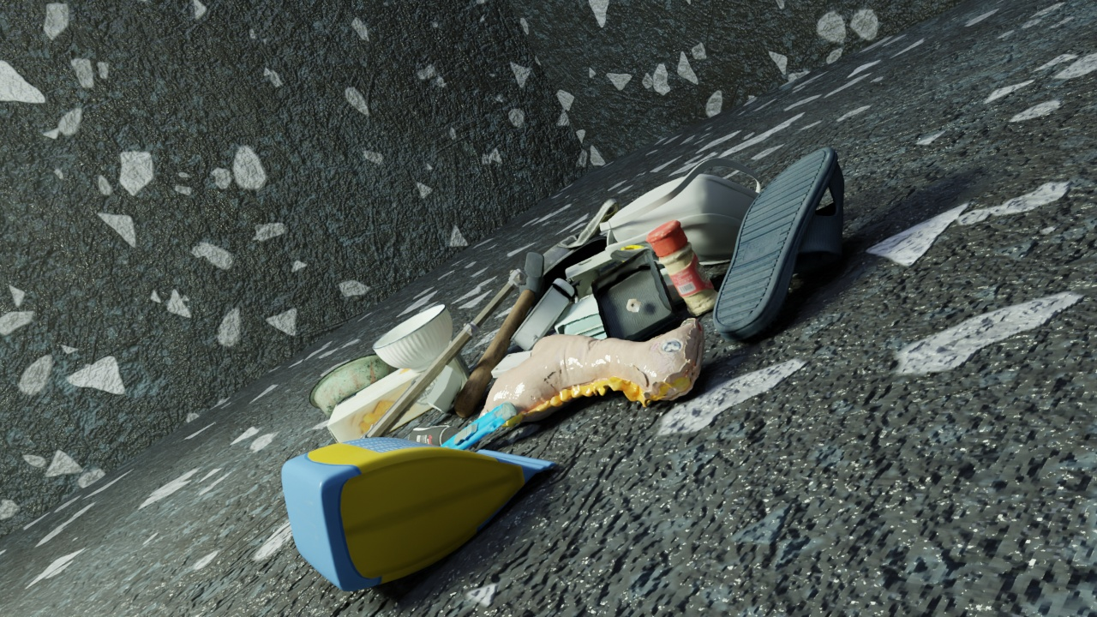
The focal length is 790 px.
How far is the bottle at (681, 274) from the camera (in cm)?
88.8
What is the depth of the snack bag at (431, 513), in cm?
70.8
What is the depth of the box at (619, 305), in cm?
99.9
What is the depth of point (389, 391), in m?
1.131
